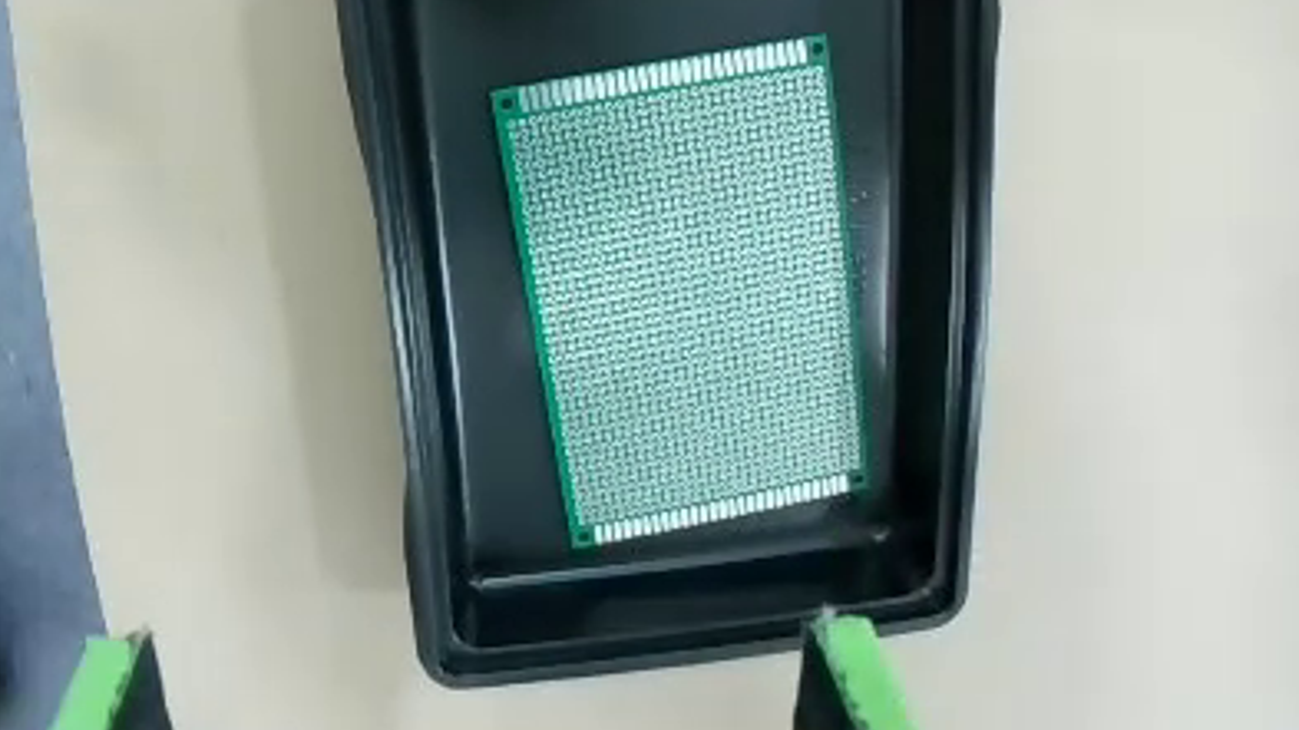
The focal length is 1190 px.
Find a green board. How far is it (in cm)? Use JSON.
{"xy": [675, 186], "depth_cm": 27.5}
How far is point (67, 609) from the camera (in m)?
1.30
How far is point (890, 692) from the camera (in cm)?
11.9
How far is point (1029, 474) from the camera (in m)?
0.31
